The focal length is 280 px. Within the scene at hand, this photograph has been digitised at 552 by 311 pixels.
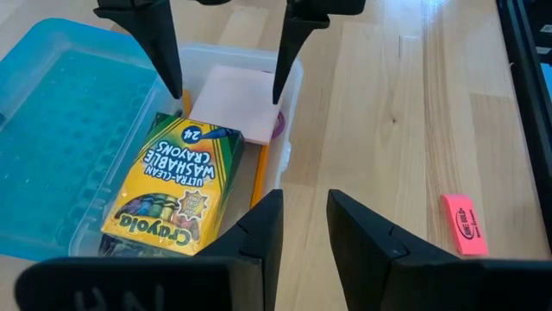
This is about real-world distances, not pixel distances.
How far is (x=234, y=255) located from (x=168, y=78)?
0.191 m

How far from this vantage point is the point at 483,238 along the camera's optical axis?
0.214 m

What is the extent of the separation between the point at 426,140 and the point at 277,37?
0.202 m

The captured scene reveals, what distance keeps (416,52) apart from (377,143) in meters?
0.139

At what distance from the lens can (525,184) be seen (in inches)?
9.56

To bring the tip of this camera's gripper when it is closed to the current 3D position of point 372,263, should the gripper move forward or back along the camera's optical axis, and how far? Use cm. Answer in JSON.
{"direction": "back", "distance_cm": 4.5}

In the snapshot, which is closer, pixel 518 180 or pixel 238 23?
pixel 518 180

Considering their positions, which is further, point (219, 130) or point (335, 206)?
point (219, 130)

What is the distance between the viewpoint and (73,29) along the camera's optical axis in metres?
0.293

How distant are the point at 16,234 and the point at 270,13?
0.342m

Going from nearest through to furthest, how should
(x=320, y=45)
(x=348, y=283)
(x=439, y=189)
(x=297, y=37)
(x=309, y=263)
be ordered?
(x=348, y=283) → (x=297, y=37) → (x=309, y=263) → (x=439, y=189) → (x=320, y=45)

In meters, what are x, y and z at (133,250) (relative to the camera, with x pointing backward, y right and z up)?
(-0.208, -0.109, -0.070)

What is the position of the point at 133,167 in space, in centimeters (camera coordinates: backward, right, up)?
(-20.2, -10.5, -0.7)

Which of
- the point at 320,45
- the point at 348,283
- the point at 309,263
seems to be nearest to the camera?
the point at 348,283

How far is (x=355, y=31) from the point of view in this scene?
13.26 inches

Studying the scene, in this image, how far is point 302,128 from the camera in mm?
272

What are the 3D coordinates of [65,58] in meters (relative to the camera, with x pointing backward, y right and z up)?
(-0.299, -0.230, 0.108)

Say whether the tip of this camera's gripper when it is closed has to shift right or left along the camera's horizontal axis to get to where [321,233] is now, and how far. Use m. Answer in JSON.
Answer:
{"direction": "right", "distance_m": 0.024}

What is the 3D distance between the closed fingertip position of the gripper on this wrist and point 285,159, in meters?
0.121

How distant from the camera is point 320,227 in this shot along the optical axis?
0.226 meters

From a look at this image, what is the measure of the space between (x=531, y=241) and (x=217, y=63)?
31.5 centimetres

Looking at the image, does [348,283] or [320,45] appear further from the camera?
[320,45]

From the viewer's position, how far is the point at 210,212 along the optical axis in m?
0.191

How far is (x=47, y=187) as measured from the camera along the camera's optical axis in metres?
0.238

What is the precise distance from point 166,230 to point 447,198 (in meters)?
0.221

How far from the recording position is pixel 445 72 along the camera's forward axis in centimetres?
30.4

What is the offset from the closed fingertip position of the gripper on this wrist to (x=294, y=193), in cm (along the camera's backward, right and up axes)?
(-13.0, 0.4, -1.2)
